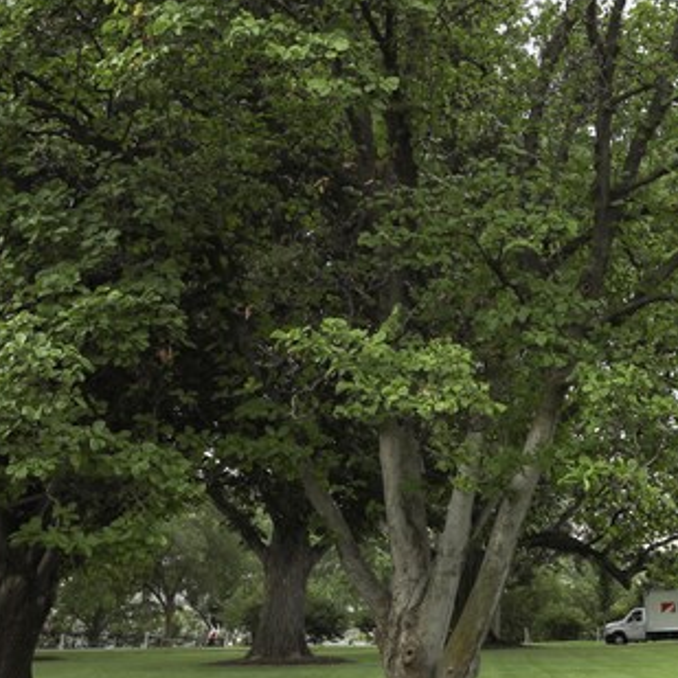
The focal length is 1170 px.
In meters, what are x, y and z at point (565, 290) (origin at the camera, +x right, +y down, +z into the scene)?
(2.10, -0.45, 10.78)

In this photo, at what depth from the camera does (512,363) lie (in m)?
11.5

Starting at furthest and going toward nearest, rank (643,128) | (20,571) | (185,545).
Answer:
(185,545) > (20,571) > (643,128)

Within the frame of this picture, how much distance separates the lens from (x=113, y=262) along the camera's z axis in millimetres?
11759

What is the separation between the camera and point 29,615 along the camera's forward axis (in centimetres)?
2223

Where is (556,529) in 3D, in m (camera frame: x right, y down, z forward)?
(6.44, 5.60, 35.03)

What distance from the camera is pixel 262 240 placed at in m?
12.8

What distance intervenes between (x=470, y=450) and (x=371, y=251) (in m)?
2.75

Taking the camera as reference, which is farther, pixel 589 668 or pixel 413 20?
pixel 589 668

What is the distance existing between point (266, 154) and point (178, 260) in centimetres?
150

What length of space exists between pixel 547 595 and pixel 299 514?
40646mm

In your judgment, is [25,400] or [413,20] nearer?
[25,400]

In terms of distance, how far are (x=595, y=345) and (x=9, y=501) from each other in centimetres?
588

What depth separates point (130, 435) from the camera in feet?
40.2

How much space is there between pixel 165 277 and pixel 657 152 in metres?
5.04

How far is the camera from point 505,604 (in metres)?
55.7

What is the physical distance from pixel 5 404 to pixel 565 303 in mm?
4833

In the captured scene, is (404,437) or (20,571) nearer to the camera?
(404,437)

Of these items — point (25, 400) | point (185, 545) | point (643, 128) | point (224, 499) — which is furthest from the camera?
point (185, 545)

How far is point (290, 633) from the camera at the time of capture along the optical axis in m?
41.5

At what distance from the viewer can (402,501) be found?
1204cm

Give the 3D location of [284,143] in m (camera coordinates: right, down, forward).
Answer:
(-0.57, -2.03, 12.12)

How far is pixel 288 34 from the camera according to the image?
392 inches
